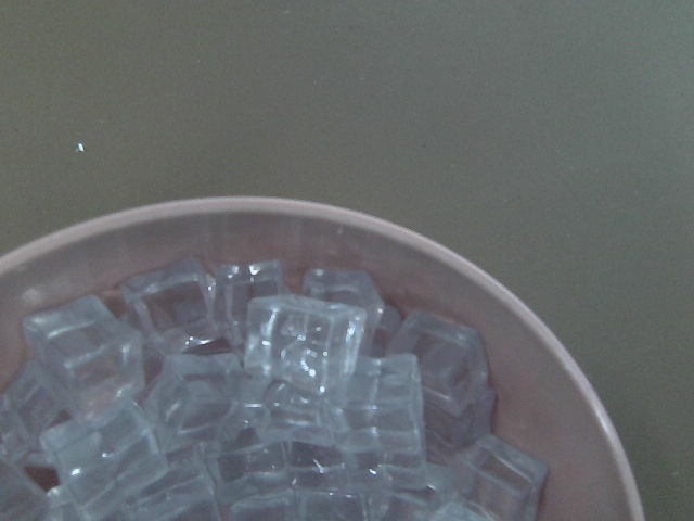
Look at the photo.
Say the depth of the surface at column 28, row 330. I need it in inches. 5.0
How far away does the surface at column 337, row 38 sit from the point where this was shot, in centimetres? 22.0
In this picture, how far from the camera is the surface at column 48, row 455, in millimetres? 129
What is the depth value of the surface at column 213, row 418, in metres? 0.143
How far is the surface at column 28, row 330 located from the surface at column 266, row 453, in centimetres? 7.1
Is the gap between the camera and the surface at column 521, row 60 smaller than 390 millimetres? Yes
